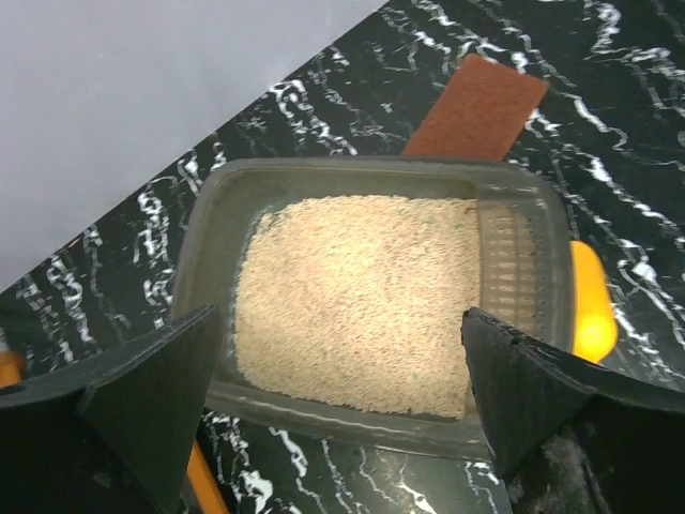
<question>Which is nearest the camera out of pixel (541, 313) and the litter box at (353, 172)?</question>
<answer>Pixel (541, 313).</answer>
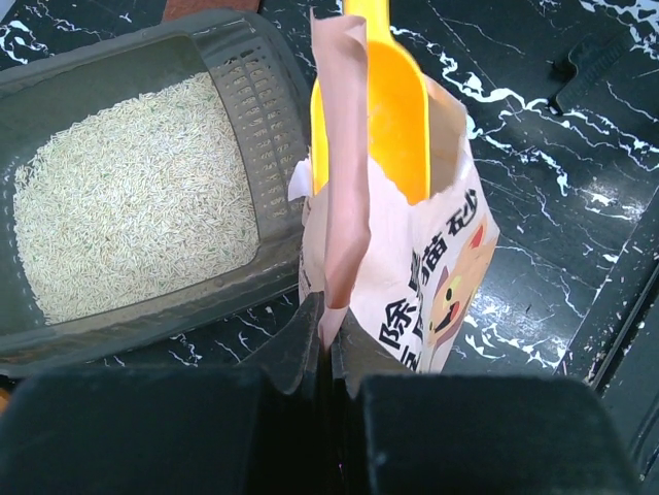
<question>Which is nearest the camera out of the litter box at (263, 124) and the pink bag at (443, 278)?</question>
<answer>The pink bag.</answer>
